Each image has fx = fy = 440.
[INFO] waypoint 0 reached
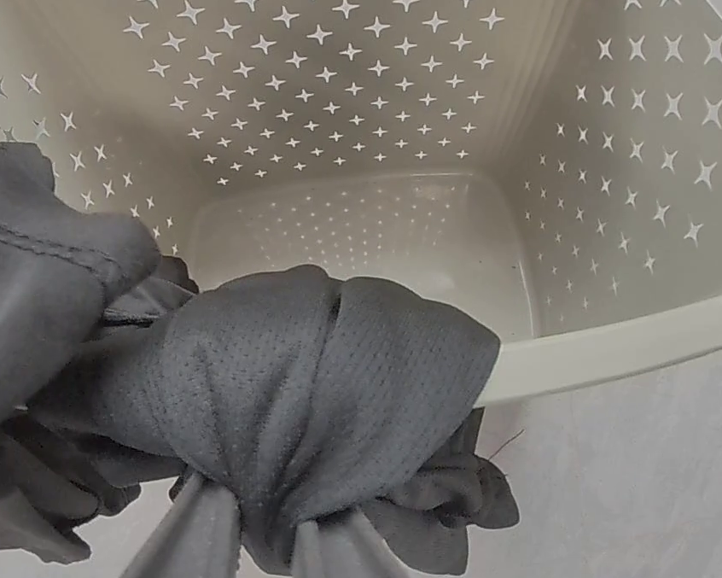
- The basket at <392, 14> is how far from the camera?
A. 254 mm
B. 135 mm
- A.
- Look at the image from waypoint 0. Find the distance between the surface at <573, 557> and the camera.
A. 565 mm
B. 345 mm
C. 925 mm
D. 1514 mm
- B.
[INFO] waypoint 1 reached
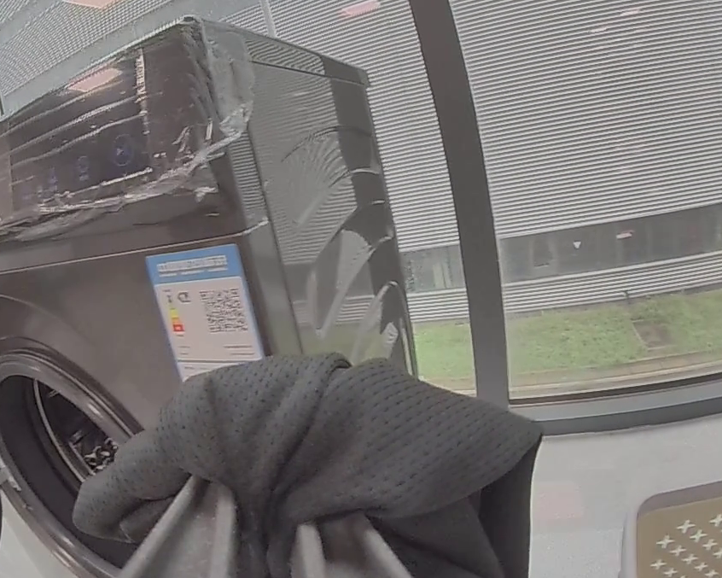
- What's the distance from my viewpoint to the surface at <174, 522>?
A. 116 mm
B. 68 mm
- B.
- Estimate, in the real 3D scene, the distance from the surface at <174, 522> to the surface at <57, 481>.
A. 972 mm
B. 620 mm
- B.
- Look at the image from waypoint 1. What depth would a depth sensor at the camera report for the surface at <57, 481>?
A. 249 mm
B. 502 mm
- B.
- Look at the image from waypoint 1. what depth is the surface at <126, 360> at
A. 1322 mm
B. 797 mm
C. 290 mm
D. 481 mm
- C.
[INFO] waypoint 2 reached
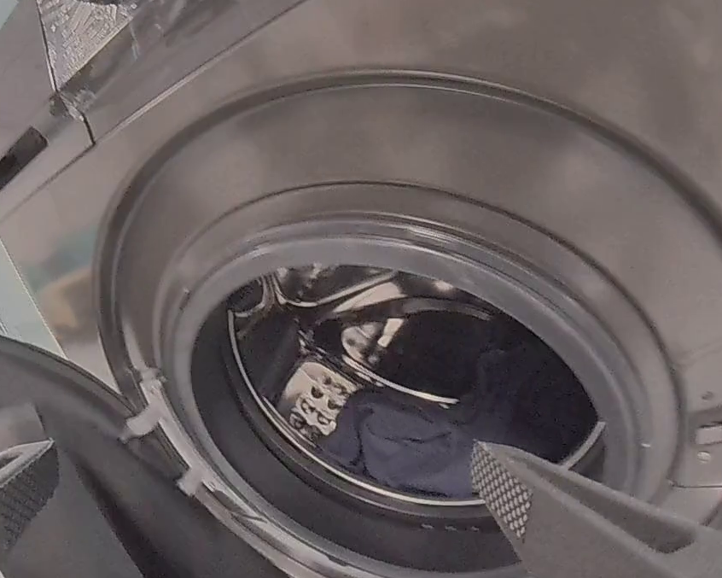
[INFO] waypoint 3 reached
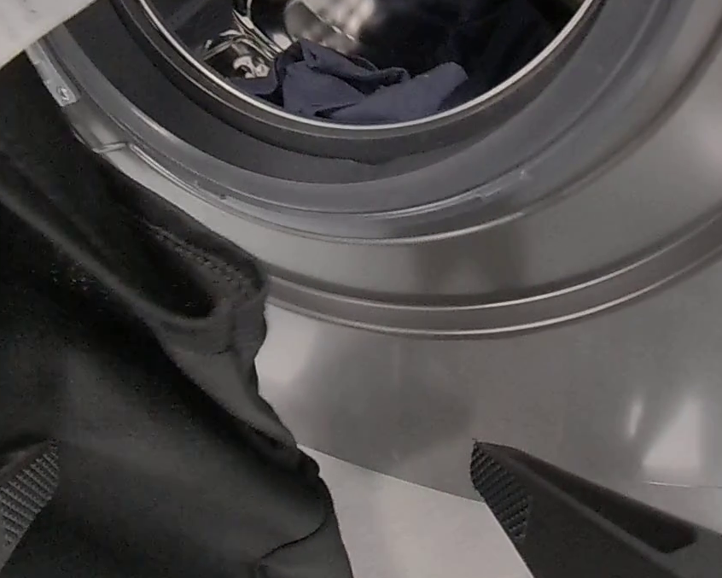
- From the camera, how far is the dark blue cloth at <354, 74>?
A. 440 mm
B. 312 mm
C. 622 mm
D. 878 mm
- B.
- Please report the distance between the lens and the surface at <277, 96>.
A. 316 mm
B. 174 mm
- A.
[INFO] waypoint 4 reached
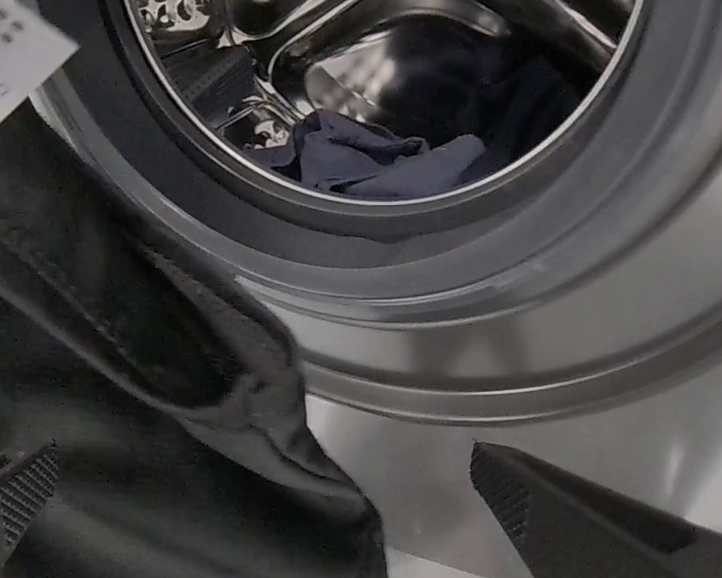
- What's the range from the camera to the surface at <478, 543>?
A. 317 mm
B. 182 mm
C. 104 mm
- A.
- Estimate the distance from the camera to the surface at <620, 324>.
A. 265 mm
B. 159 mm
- B.
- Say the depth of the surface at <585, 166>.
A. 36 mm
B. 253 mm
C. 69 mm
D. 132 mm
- D.
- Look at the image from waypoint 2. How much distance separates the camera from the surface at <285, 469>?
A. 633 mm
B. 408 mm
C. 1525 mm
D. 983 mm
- B.
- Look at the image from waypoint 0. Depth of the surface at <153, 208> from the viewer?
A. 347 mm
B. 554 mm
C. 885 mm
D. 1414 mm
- A.
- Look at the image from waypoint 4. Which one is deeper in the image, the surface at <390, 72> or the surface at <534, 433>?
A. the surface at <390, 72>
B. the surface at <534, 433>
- A.
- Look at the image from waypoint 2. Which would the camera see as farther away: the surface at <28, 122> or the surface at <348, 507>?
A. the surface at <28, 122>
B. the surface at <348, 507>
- B.
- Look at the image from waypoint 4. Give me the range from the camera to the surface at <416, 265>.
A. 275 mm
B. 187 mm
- B.
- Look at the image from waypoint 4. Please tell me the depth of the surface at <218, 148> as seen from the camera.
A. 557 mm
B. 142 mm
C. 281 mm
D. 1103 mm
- C.
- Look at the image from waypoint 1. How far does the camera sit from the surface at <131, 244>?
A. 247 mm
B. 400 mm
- A.
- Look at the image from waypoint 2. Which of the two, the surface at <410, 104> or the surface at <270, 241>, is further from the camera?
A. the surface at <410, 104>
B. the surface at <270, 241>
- B.
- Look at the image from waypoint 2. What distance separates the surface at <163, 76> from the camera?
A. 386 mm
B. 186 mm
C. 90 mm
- B.
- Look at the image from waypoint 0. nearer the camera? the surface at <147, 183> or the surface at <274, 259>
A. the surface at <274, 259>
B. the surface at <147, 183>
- B.
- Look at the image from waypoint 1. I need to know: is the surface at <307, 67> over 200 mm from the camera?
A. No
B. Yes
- B.
